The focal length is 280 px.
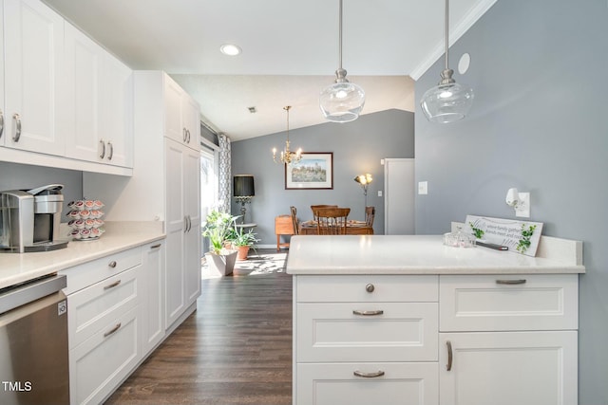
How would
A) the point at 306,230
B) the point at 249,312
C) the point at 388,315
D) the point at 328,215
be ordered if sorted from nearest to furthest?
the point at 388,315 → the point at 249,312 → the point at 328,215 → the point at 306,230

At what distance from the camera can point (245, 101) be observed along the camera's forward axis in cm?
427

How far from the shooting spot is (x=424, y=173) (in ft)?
8.61

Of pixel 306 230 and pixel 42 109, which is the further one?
pixel 306 230

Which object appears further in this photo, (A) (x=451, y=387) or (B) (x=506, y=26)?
(B) (x=506, y=26)

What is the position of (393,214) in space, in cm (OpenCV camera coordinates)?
(153, 21, 485)

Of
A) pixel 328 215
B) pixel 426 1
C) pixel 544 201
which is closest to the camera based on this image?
pixel 544 201

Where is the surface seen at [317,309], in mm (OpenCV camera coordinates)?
(57, 440, 1168)

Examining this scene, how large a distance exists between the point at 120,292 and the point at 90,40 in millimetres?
1541

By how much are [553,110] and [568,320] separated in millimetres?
922

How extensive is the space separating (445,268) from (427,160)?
164cm

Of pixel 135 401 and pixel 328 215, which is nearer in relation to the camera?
pixel 135 401

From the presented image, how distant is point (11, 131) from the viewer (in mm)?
1271

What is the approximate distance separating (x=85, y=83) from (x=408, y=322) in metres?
2.19

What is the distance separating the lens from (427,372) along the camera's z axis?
1.17 metres

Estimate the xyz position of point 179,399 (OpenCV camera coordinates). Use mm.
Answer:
(-692, 1095, 1577)

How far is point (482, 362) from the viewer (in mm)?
1174

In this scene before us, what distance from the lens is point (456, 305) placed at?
117 cm

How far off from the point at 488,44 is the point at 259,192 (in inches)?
202

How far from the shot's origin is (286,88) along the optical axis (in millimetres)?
4059

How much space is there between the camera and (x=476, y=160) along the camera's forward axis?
187 centimetres

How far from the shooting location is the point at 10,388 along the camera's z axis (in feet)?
3.13

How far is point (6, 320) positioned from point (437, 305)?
1556mm
